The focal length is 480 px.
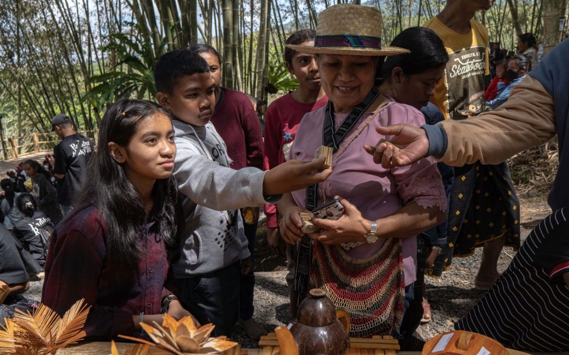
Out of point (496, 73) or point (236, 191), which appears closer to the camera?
point (236, 191)

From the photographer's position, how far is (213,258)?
185 cm

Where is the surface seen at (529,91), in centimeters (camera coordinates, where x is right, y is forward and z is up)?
(74, 145, 26)

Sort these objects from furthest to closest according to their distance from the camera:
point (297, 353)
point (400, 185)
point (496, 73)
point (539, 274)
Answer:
point (496, 73), point (400, 185), point (539, 274), point (297, 353)

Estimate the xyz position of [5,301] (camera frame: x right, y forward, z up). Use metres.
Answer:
(-1.41, 2.47, -0.63)

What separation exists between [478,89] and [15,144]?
1702cm

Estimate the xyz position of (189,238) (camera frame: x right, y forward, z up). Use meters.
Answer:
(-0.36, 1.82, -0.23)

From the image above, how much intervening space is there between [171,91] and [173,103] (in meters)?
0.05

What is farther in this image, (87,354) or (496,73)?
(496,73)

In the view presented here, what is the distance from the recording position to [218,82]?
298 cm

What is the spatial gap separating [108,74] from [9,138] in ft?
35.9

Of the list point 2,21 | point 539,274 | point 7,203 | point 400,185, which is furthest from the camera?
point 2,21

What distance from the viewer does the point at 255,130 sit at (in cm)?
287

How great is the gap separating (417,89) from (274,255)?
3281mm

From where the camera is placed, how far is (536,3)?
9939mm

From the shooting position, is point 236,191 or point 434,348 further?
point 236,191

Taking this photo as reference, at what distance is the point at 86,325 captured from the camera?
1.45 m

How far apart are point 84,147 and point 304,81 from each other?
3507 millimetres

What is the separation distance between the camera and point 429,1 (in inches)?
831

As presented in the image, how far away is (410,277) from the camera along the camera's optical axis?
1.59 metres

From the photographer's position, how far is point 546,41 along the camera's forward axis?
469cm

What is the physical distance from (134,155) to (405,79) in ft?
3.66

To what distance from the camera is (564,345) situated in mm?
1271
